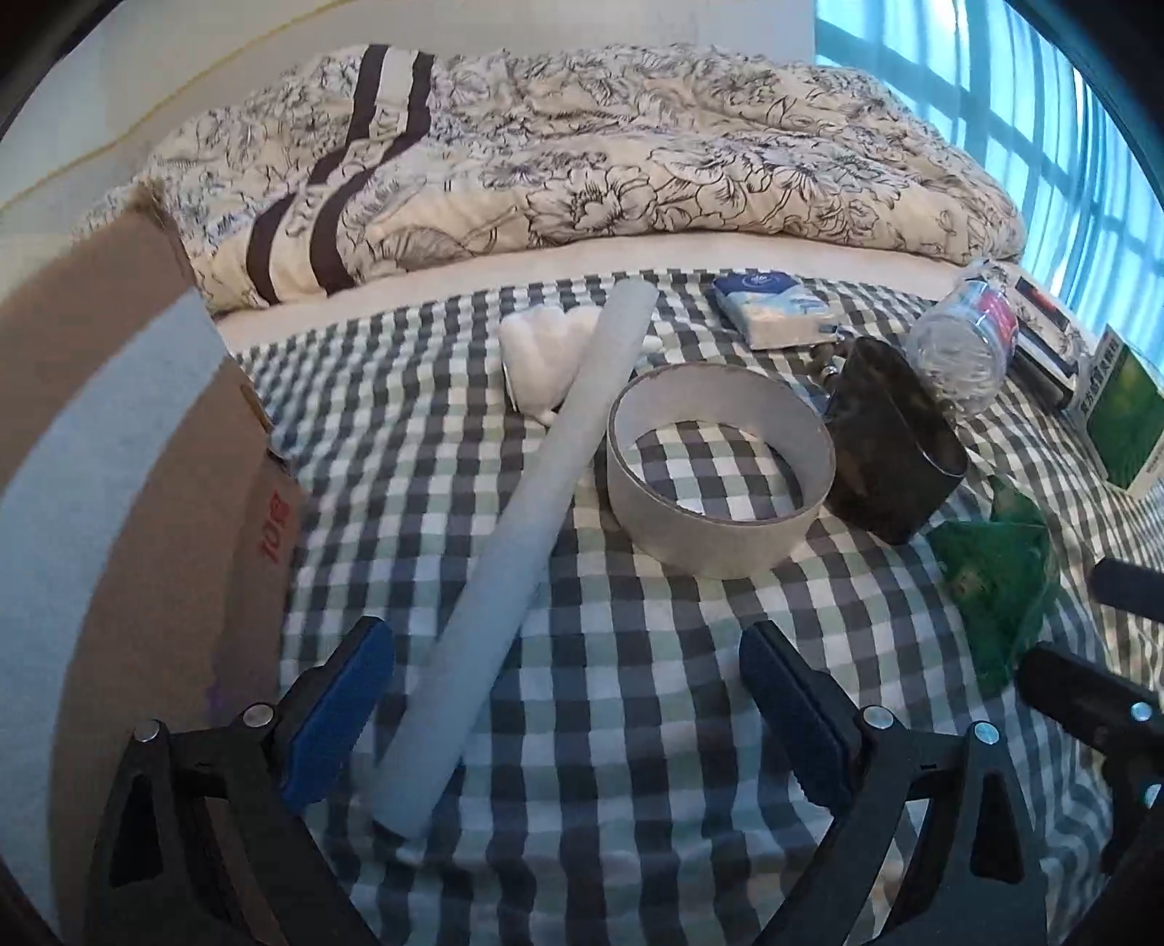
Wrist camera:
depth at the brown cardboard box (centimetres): 8.8
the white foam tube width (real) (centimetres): 2.0
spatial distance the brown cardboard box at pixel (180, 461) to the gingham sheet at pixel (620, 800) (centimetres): 14.4
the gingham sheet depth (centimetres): 9.1
